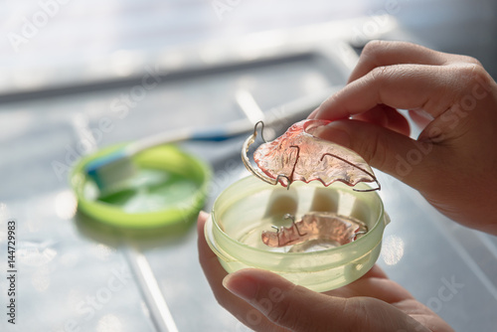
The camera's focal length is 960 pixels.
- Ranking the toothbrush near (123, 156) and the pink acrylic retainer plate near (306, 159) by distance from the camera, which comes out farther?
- the toothbrush
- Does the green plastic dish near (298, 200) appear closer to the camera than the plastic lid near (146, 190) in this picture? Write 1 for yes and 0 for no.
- 1
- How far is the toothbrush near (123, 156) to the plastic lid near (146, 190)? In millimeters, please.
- 23mm
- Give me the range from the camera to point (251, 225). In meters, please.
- 0.450m
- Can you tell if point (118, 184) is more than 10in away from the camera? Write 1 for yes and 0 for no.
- 1
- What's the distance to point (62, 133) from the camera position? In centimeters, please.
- 58.5cm
